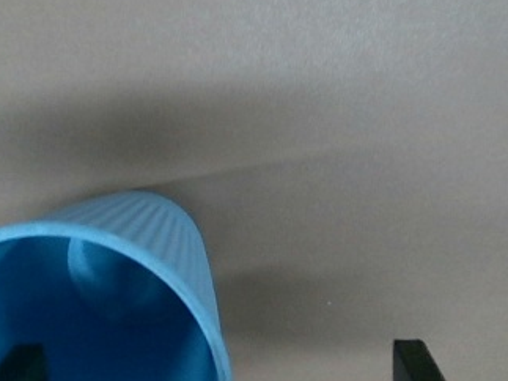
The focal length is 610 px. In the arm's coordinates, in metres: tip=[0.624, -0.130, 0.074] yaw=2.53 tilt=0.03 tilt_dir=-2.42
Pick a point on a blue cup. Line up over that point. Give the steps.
Blue cup: at (101, 281)
Spot straight below the gripper: (220, 354)
Gap right in the image ≈ -0.052 m
Gap up in the image ≈ -0.006 m (as if seen from straight overhead; perspective puts the point's pixel above the landing spot)
Image right, in the arm's axes = (cos(yaw), sin(yaw)) = (cos(2.53), sin(2.53)) = (-0.819, 0.574)
Image up, in the arm's axes = (-sin(yaw), cos(yaw)) = (-0.574, -0.819)
Move = gap right × image right + gap up × image up = -0.052 × (-0.819, 0.574) + (-0.006) × (-0.574, -0.819) = (0.046, -0.025) m
Goal = tip + move = (0.624, -0.130) + (0.046, -0.025) = (0.670, -0.155) m
Distance to move = √(0.046² + (-0.025)²) = 0.052 m
Lined up before the move (within 0.02 m)? 0.052 ≥ 0.02, so no
